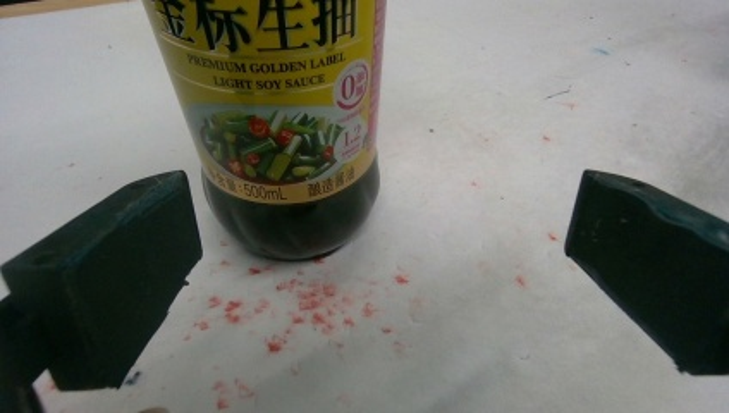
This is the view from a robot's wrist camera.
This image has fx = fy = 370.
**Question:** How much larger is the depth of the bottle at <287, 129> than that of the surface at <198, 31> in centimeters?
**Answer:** Something like 2.4 cm.

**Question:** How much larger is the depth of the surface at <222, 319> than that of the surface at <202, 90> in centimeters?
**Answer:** Something like 3.7 cm.

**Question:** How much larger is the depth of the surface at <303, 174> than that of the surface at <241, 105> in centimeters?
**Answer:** Something like 2.2 cm.

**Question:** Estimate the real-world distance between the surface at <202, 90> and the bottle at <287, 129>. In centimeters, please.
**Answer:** About 3.1 cm.

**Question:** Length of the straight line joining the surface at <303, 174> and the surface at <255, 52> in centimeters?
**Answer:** About 4.9 cm.

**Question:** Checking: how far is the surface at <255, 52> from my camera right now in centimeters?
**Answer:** 11.3 cm from the camera.

